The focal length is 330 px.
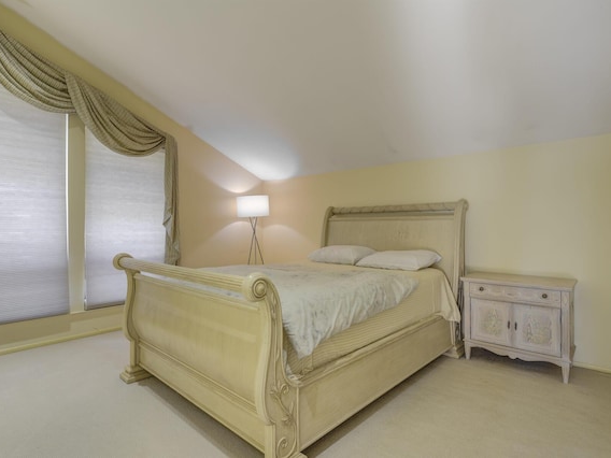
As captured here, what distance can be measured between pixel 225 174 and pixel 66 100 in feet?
6.21

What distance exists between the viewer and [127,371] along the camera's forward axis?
234cm

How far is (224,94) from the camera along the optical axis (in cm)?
330

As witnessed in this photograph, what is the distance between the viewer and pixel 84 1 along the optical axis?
2.62 meters

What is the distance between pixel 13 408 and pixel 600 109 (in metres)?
4.23

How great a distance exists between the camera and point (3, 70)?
2.73 metres

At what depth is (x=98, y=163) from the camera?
11.1 ft

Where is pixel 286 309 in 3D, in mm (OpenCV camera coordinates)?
(-85, 358, 1493)

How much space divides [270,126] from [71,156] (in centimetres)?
198

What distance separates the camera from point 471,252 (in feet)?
10.1

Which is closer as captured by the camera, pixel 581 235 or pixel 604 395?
pixel 604 395

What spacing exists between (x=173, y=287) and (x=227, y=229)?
2.61 m

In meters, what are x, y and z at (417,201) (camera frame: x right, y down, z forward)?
(1.14, -0.28, 3.42)

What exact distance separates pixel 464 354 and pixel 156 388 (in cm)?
244

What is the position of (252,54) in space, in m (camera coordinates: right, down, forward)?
(-0.44, -1.42, 2.72)

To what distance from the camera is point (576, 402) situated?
207 centimetres

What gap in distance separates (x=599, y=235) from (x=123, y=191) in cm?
428

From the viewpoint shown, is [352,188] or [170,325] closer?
[170,325]

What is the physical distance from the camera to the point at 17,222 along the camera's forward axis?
9.49 ft

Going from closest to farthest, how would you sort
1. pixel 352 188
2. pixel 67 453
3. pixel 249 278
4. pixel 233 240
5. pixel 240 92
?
1. pixel 249 278
2. pixel 67 453
3. pixel 240 92
4. pixel 352 188
5. pixel 233 240

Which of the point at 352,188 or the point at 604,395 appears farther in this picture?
the point at 352,188

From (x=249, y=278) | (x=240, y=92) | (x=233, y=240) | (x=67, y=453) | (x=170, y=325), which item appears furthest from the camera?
(x=233, y=240)

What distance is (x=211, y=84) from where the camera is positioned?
3.22m
